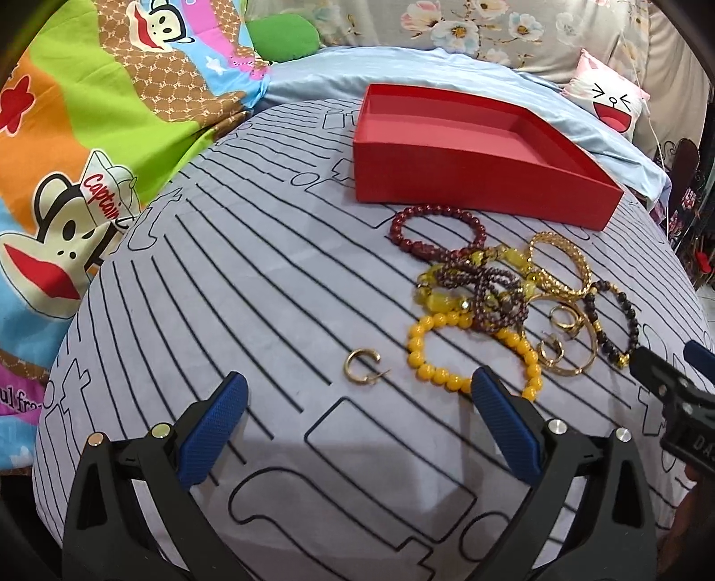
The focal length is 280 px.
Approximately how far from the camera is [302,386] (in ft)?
0.396

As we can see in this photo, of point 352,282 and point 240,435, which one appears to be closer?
point 240,435

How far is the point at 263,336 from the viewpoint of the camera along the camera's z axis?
137mm

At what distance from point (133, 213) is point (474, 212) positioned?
1.293ft

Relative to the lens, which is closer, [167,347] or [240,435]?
[240,435]

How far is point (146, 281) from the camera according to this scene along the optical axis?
161mm

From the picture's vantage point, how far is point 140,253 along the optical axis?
0.178 meters

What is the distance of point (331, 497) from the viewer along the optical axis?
89 millimetres

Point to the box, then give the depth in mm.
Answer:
[474,183], 173 mm

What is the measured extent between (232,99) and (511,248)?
488 millimetres

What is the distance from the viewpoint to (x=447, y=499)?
85mm

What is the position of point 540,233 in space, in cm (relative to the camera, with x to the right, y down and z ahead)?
(13.7, -4.3, 17.0)

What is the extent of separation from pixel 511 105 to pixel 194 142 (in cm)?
48.2

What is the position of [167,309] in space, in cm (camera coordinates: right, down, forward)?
(-12.2, 1.2, 14.6)

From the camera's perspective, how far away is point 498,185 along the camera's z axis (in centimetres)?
17.0

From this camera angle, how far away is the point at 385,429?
108 millimetres

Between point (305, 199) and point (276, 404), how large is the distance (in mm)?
155
